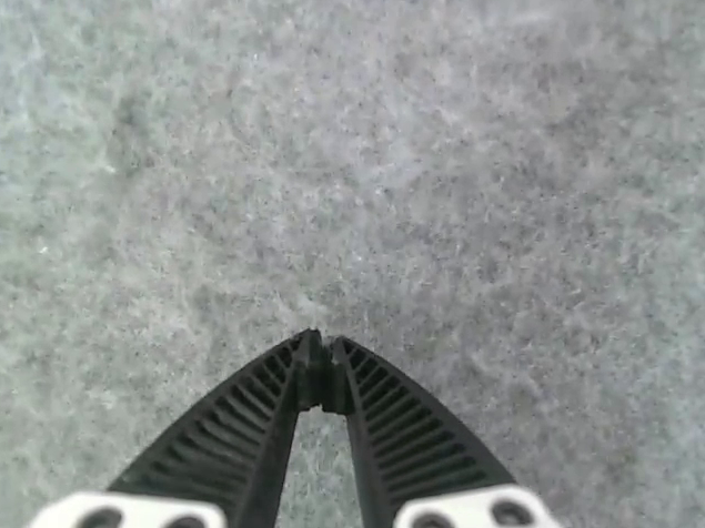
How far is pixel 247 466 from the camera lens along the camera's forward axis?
87mm

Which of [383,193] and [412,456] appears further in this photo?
[383,193]

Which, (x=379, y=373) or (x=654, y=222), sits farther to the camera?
(x=654, y=222)

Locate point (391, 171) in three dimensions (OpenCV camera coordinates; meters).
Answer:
(0.011, -0.027, 0.144)

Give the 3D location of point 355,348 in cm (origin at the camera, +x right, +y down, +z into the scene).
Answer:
(0.1, 2.1, 12.1)

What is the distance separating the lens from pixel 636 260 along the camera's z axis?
0.458 feet

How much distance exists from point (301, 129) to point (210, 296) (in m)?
0.055

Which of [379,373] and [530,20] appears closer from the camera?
[379,373]

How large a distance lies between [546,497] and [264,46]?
150 mm

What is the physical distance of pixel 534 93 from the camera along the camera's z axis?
0.146 m

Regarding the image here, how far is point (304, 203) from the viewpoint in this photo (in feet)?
0.472

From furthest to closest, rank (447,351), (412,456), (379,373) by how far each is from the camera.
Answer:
(447,351) > (379,373) > (412,456)

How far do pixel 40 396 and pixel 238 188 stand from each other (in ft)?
0.258

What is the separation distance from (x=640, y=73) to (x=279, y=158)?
0.108 m

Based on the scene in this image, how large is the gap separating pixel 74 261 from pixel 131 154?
0.034 m

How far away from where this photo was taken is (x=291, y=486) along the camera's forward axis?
135 mm

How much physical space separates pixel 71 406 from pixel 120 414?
14 millimetres

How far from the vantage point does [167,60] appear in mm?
150

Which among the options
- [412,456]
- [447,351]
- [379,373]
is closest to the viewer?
[412,456]

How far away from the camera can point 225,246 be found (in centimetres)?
14.3

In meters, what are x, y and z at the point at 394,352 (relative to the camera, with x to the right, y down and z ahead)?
(0.012, 0.024, 0.138)

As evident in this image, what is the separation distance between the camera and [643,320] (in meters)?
0.138

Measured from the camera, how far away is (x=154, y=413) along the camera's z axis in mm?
138
